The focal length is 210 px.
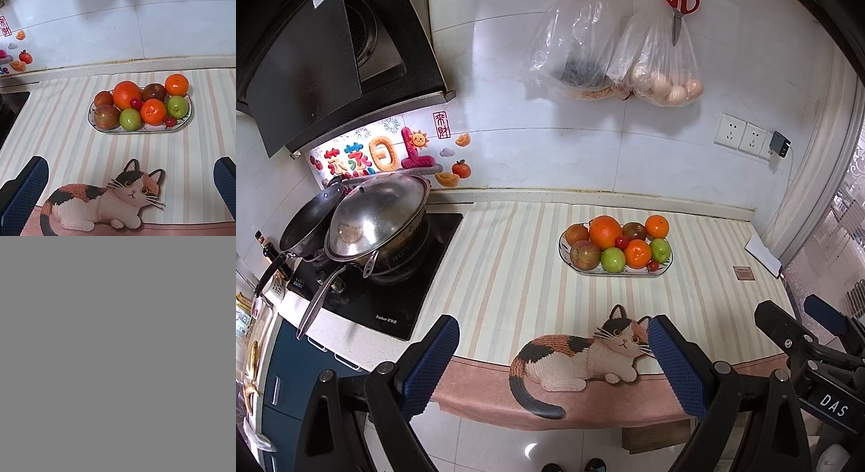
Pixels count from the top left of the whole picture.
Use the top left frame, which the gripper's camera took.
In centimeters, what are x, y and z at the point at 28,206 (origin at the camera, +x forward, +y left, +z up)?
(9.4, 4.6, -4.6)

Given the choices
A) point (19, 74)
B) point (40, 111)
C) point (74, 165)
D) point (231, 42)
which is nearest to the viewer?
point (74, 165)

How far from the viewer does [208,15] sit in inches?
19.73

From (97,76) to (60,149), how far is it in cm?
30.2

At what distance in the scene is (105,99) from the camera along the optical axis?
55.3 cm

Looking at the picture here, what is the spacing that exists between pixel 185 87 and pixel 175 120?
0.093m

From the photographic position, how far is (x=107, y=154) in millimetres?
505

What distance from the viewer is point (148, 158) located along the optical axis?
474mm

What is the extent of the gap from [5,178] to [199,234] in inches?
19.90

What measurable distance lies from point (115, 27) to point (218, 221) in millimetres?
572

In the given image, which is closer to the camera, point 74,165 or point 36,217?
point 36,217

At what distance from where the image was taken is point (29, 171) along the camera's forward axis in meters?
0.102

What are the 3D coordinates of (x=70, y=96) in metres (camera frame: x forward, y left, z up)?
(0.682, 0.158, 0.069)

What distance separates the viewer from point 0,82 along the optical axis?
2.719 ft

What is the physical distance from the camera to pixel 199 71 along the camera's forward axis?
0.625 m

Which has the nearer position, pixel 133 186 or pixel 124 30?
pixel 133 186

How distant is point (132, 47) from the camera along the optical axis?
0.633m
